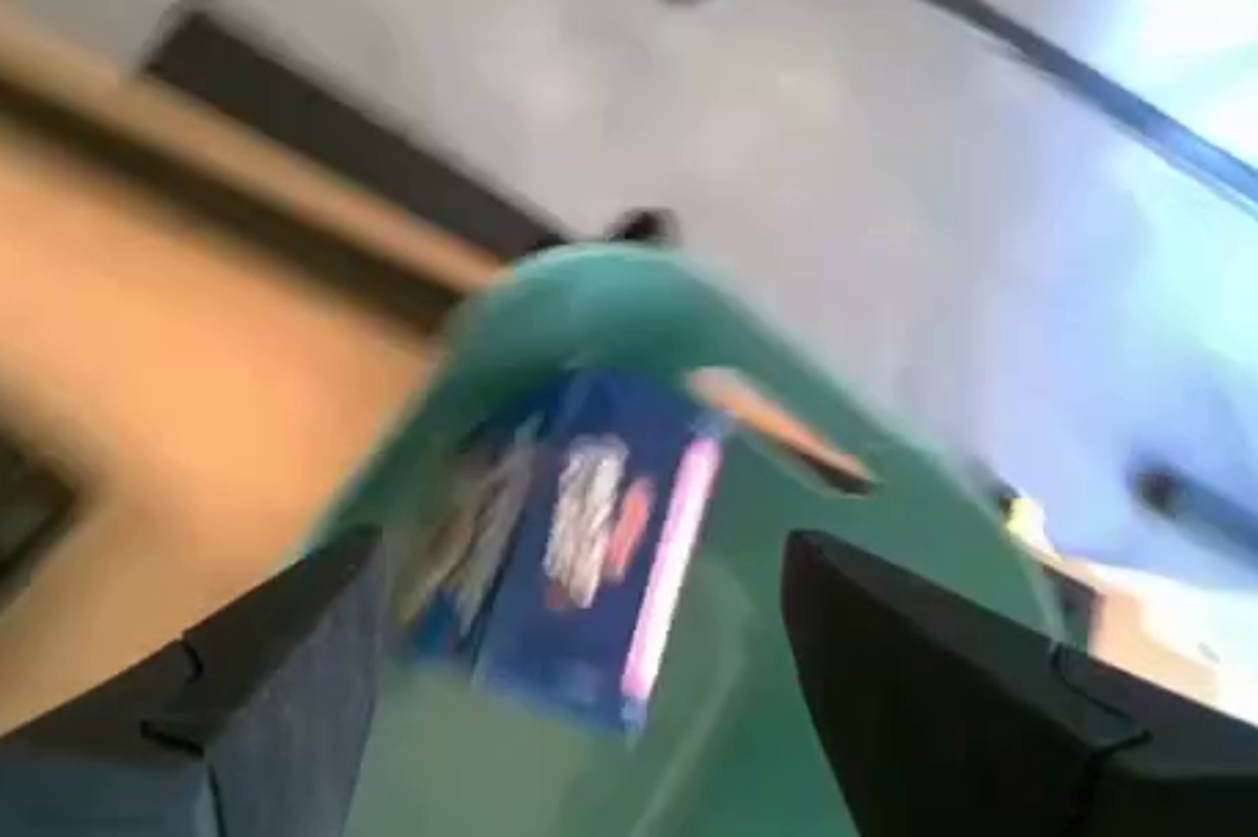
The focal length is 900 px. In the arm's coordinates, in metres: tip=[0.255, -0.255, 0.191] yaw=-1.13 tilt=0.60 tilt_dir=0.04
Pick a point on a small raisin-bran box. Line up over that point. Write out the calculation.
Small raisin-bran box: at (543, 598)
Spot straight below the gripper: (426, 579)
Error right in the picture ≈ 0.017 m
Error up in the picture ≈ -0.005 m
Picture right, in the arm's axes = (cos(yaw), sin(yaw)) = (cos(-1.13), sin(-1.13)) = (0.427, -0.904)
Picture up, in the arm's axes = (-sin(yaw), cos(yaw)) = (0.904, 0.427)
Move = error right × picture right + error up × picture up = 0.017 × (0.427, -0.904) + (-0.005) × (0.904, 0.427) = (0.003, -0.018) m
Target = tip + move = (0.255, -0.255) + (0.003, -0.018) = (0.258, -0.273) m
Distance to move = √(0.003² + (-0.018)²) = 0.018 m
Lined up to begin with (within 0.02 m)? 0.018 < 0.02, so yes
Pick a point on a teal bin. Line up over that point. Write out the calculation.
Teal bin: at (524, 816)
Spot straight below the gripper: (426, 579)
Error right in the picture ≈ 0.048 m
Error up in the picture ≈ -0.077 m
Picture right, in the arm's axes = (cos(yaw), sin(yaw)) = (cos(-1.13), sin(-1.13)) = (0.427, -0.904)
Picture up, in the arm's axes = (-sin(yaw), cos(yaw)) = (0.904, 0.427)
Move = error right × picture right + error up × picture up = 0.048 × (0.427, -0.904) + (-0.077) × (0.904, 0.427) = (-0.049, -0.076) m
Target = tip + move = (0.255, -0.255) + (-0.049, -0.076) = (0.206, -0.331) m
Distance to move = √((-0.049)² + (-0.076)²) = 0.090 m
Lined up to begin with (within 0.02 m)? 0.090 ≥ 0.02, so no
